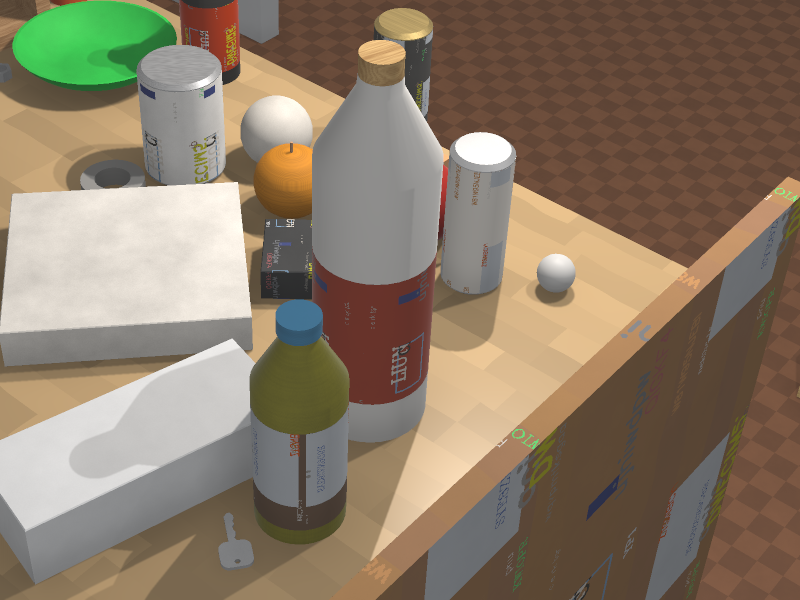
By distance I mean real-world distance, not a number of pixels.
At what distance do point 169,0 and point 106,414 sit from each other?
94.94 inches

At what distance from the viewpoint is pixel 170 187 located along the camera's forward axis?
49.71 inches

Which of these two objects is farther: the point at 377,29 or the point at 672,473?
the point at 377,29

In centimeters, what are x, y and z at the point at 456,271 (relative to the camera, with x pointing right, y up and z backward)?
(4.7, 2.4, -121.0)

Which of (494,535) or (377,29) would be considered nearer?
(494,535)

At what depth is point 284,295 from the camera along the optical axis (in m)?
1.208

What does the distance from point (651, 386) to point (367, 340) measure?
0.696 ft

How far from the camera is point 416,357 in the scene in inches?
41.54

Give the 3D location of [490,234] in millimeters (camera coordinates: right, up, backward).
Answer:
(73, 53, -1181)

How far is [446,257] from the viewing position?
1.212 meters

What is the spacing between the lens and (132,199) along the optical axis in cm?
124.8

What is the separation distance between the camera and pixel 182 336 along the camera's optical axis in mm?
1142

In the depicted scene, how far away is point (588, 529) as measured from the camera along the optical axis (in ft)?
3.592

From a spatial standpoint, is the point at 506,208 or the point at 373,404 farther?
the point at 506,208

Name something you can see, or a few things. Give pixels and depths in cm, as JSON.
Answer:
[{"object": "can", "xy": [182, 115], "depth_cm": 126.7}, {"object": "bowl", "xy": [91, 43], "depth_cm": 149.6}]

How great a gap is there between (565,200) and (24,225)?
1.692 metres

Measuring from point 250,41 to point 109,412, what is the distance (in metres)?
2.244

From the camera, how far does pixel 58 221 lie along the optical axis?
122.0 centimetres
